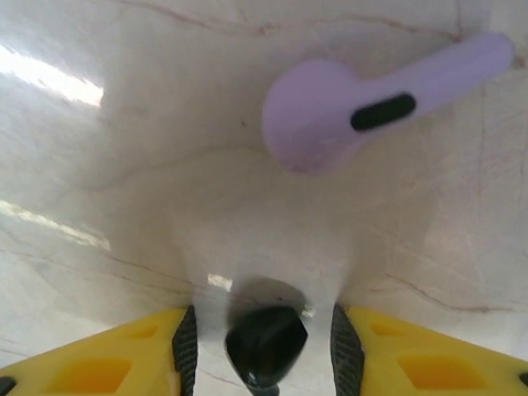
required end effector move to reach the lilac earbud at (351, 117)	9 mm to the right / 56 mm up / 21 mm back
Euclidean distance to the loose black earbud at (267, 344) from fingertips	9 mm
